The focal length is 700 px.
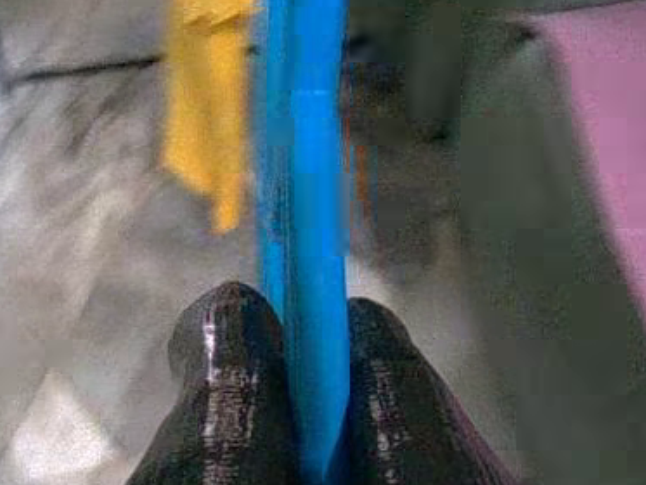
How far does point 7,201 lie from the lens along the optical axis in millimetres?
1116

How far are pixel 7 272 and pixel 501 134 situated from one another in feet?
2.37

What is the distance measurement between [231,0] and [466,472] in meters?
0.68

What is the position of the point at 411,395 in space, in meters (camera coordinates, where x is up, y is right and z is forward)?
(-0.015, 0.008, 0.068)

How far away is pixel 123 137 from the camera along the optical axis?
4.061 feet

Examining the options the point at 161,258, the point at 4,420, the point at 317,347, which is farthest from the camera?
the point at 161,258

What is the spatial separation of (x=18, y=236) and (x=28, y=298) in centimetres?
12.7

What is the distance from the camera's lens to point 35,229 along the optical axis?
1.08m

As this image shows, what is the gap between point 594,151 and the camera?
24.94 inches

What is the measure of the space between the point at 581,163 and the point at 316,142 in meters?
0.62

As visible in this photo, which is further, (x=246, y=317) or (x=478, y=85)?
(x=478, y=85)

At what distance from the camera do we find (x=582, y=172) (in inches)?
25.33

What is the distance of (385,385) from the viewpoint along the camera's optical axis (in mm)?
69

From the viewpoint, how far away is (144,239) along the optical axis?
1.09m

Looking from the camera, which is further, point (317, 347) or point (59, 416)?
point (59, 416)

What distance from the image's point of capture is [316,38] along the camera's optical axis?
77 millimetres

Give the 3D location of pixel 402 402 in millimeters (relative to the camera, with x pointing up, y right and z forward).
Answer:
(-15, 7, 67)
